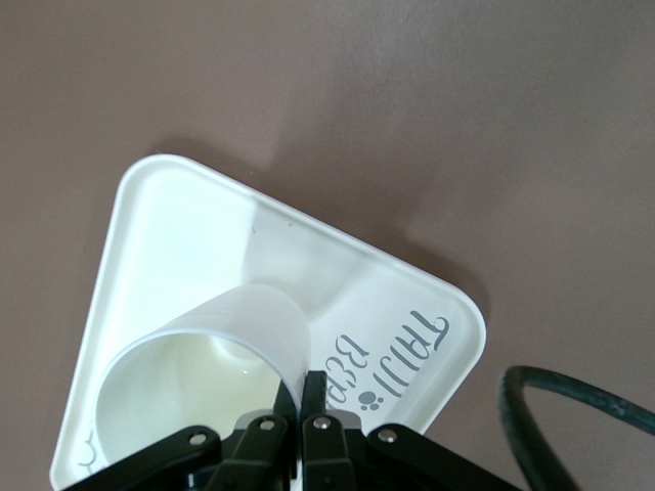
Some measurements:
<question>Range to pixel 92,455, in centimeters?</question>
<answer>Approximately 31.1 centimeters</answer>
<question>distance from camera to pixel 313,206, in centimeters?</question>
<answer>Approximately 21.9 centimeters</answer>
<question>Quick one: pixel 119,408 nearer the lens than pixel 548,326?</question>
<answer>Yes</answer>
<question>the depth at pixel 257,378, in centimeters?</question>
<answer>Approximately 21.6 centimeters</answer>
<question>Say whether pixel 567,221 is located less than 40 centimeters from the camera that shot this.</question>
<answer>Yes</answer>
